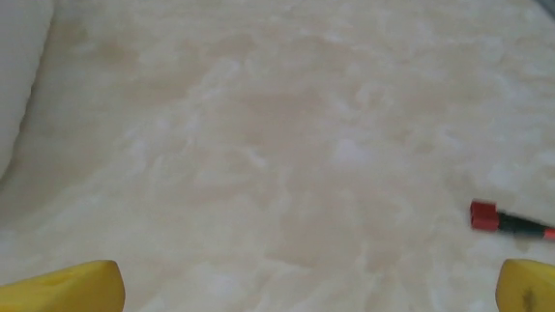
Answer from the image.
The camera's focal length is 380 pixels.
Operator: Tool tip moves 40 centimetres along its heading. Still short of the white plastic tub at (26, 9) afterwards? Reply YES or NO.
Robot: NO.
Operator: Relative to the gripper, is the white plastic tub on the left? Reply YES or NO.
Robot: YES.
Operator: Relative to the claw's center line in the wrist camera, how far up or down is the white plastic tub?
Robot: Up: 4.3 centimetres.
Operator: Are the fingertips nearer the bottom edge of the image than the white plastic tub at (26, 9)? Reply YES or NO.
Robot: YES.
